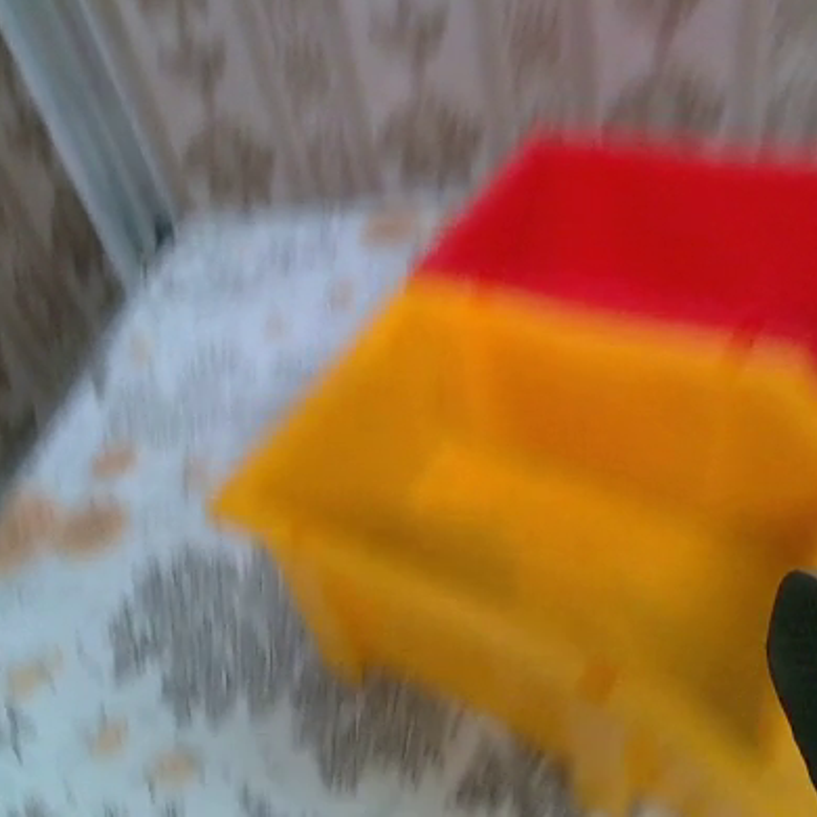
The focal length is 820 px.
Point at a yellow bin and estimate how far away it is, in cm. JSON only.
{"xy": [531, 508], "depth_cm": 31.5}
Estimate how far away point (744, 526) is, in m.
0.280
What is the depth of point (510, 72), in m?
0.485
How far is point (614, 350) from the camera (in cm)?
26.5
